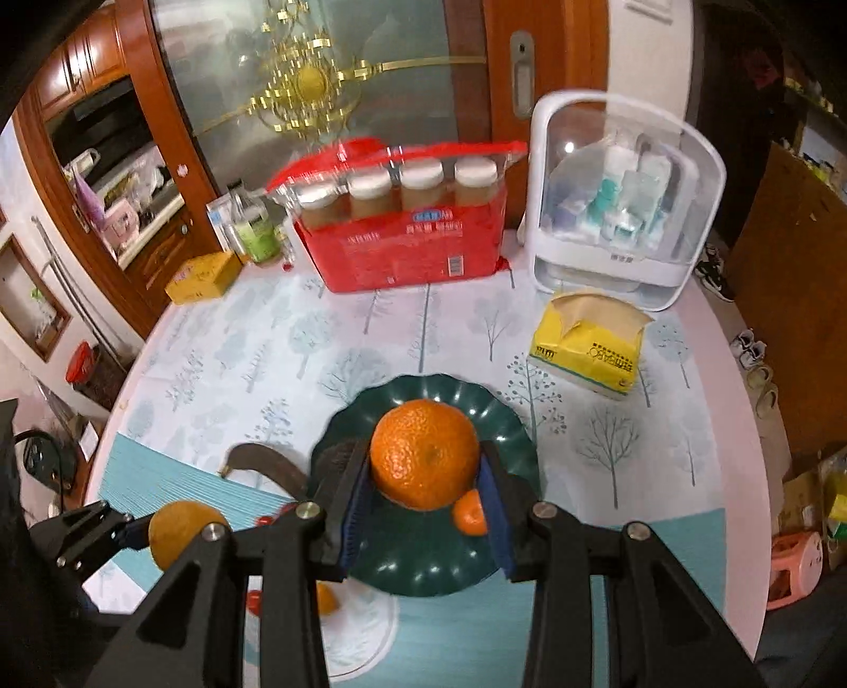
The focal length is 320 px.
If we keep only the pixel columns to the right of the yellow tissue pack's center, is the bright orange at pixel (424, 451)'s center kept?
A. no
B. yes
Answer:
A.
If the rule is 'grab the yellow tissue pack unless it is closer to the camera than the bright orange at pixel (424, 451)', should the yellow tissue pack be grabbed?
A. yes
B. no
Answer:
A.
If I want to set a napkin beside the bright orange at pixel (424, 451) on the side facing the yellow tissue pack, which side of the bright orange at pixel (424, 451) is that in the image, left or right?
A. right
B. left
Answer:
A.
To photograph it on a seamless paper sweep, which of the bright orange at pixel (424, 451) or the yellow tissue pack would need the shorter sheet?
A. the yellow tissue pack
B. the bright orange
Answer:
B.
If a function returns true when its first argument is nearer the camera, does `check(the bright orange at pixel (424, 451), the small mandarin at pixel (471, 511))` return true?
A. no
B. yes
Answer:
B.
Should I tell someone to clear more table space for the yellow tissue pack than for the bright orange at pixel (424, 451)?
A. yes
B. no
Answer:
A.
